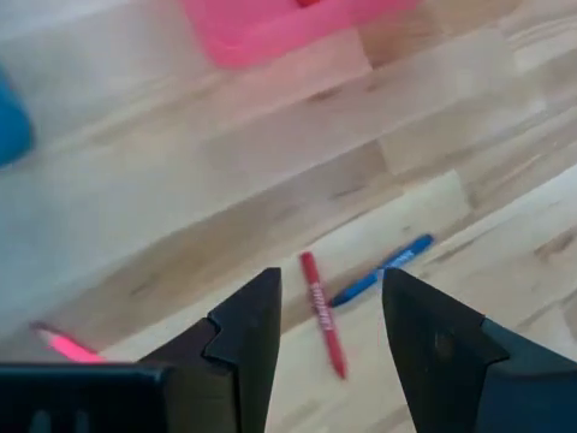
what depth is the spot at pixel [202, 126] at
Report lengths in cm.
=> 24.3 centimetres
Need depth of the spot at pixel [245, 239] from the camera. Report lengths in cm.
=> 24.8 centimetres
Pick the farther one: the spot at pixel [89, 354] or the spot at pixel [444, 118].
=> The spot at pixel [444, 118]
Is the spot at pixel [242, 381] farther from the camera than the spot at pixel [125, 63]? True or false?
=> False
I want to know how far the spot at pixel [5, 30] is from the camera. Report lengths in cm.
=> 22.0 centimetres
What's the spatial distance between the spot at pixel [444, 118] and the spot at pixel [242, 381]? Report lengths in cm.
=> 27.2 centimetres
